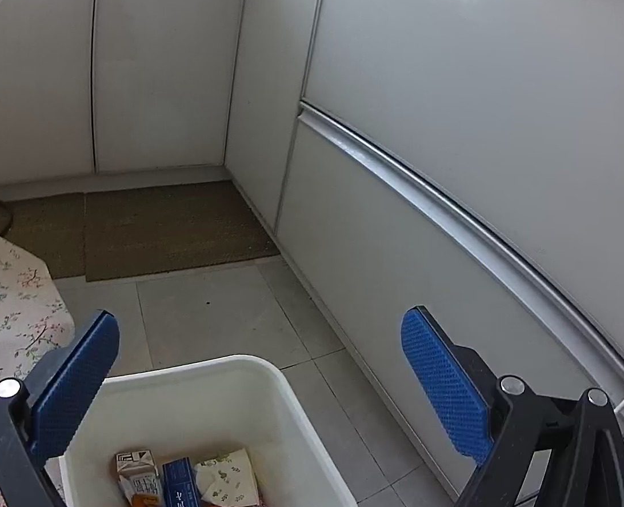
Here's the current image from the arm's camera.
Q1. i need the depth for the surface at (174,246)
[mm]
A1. approximately 829mm

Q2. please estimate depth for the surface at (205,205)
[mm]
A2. approximately 998mm

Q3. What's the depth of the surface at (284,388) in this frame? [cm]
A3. approximately 32.4cm

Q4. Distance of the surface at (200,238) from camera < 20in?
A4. no

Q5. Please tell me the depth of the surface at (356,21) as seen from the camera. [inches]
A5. approximately 17.8in

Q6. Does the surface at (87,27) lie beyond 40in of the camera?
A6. no

